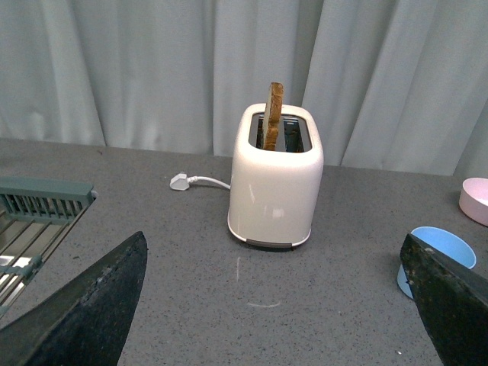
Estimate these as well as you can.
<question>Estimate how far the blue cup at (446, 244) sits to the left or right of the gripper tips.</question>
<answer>Right: 27.0cm</answer>
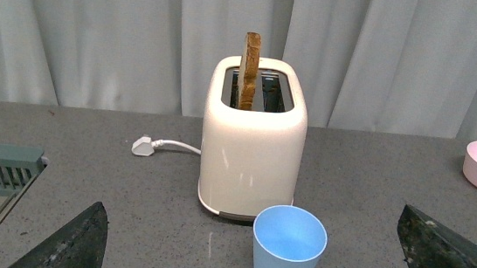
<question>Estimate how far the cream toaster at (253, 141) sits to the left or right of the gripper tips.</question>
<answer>Right: 3.2cm</answer>
